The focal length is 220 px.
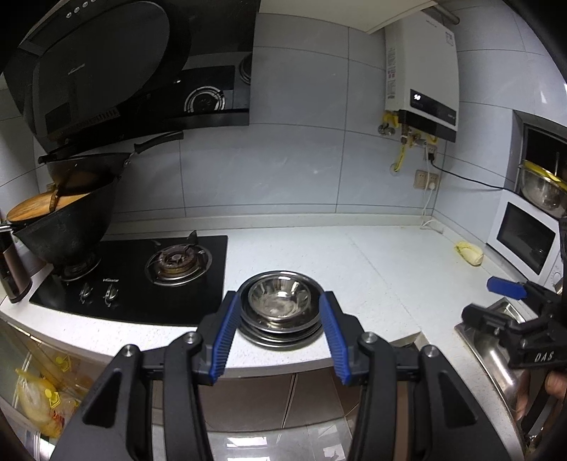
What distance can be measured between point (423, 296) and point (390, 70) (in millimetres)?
779

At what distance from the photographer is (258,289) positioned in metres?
0.460

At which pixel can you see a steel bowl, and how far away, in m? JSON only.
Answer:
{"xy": [278, 300], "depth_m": 0.466}

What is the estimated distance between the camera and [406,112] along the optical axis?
55.0 cm

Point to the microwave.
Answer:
(525, 233)

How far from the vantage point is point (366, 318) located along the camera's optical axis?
0.433 m

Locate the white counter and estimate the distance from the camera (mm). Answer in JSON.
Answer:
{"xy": [372, 276], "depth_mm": 573}

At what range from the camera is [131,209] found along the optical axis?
27.27 inches

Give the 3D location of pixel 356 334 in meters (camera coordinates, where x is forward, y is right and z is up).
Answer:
(0.082, 0.031, -0.041)

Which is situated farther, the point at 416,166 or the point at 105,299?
the point at 416,166

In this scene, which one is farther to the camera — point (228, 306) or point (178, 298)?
point (178, 298)

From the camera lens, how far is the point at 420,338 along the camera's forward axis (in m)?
0.384

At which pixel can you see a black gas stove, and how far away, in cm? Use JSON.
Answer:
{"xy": [141, 276], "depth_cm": 50.0}

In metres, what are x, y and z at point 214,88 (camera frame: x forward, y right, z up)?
(0.503, -0.195, 0.432)

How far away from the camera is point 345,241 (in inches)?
29.69

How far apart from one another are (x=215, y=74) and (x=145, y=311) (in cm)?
64.5

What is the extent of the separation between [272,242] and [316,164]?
320mm

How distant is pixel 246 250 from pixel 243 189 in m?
0.225

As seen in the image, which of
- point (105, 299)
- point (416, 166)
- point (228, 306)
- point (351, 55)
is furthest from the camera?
point (416, 166)

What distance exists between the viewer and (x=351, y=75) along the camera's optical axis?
0.597 metres

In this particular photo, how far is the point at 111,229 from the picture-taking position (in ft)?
2.248

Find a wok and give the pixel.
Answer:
[66,227]
